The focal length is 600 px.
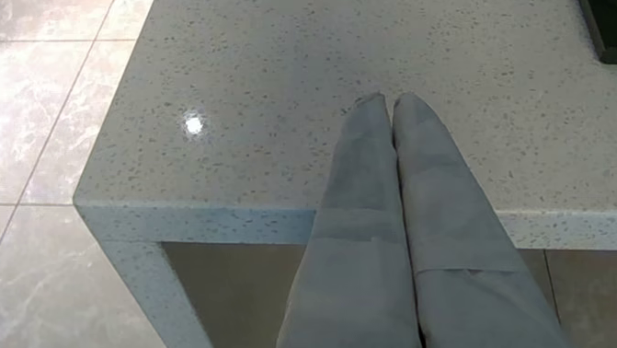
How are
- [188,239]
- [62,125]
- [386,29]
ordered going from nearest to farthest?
[188,239] → [386,29] → [62,125]

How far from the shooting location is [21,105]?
1649 mm

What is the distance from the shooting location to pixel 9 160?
1521mm

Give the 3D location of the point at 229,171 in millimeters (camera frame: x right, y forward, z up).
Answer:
(-45, 349, 2)

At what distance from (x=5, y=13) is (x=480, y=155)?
78.41 inches

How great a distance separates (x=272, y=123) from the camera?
37.1cm

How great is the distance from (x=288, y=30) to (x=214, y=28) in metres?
0.054

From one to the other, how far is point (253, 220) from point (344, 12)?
0.184 m

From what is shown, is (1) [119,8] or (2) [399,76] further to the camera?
(1) [119,8]

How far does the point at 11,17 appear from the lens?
1.926 meters

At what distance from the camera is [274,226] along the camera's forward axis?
1.116 feet

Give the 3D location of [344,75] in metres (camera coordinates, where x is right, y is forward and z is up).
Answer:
(0.024, 0.393, 0.066)

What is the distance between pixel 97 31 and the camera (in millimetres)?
1839

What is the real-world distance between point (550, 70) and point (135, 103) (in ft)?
0.891

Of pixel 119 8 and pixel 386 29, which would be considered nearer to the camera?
pixel 386 29

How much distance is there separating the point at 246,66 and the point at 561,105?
205mm

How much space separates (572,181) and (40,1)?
202.2cm

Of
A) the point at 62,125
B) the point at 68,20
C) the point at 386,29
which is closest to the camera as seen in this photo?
the point at 386,29

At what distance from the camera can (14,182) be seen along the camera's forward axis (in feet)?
4.841

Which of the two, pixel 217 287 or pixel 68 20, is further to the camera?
pixel 68 20

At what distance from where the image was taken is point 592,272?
1.196 metres

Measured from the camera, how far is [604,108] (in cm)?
35.9

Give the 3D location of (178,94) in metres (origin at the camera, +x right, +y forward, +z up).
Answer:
(-0.084, 0.392, 0.052)
